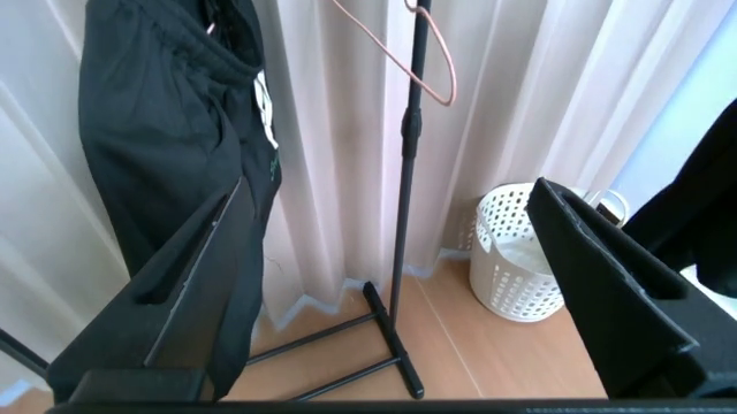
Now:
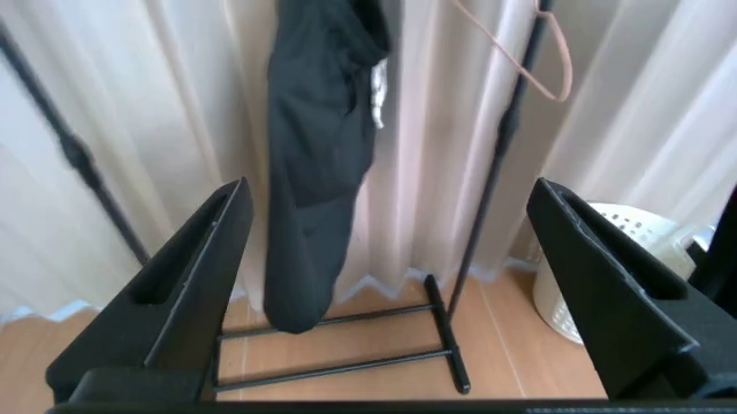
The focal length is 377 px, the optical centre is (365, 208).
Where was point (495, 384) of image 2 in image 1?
[448, 383]
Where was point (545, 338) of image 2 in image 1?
[488, 324]
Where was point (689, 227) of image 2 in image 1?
[595, 193]
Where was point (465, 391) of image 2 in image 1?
[419, 396]
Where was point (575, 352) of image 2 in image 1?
[517, 331]
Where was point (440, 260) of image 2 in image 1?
[374, 265]
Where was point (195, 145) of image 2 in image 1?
[63, 195]
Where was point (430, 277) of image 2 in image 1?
[368, 284]
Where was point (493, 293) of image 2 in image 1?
[432, 288]
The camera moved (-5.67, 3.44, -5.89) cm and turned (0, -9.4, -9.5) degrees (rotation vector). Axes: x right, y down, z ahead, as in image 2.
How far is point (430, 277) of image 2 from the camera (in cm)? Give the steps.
Match in image 1: (368, 284)
Lens distortion: small
Corrected for the turn = (368, 284) rotated by (0, 9.4, 9.5) degrees = (417, 290)
Shift in x = 417 - 430 = -13 px
Pixels from centre = 417 - 365 = 52 px
Depth = (focal length * move right - pixels from centre * move ahead) / shift = (377 * (-5.67) - 52 * (-5.89)) / (-13) = (-2137.59 - (-306.28)) / (-13) = -1831.31 / (-13) = 140.9 cm
